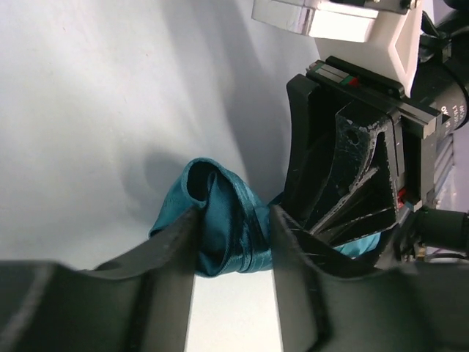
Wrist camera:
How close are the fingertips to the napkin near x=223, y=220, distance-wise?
1.1 cm.
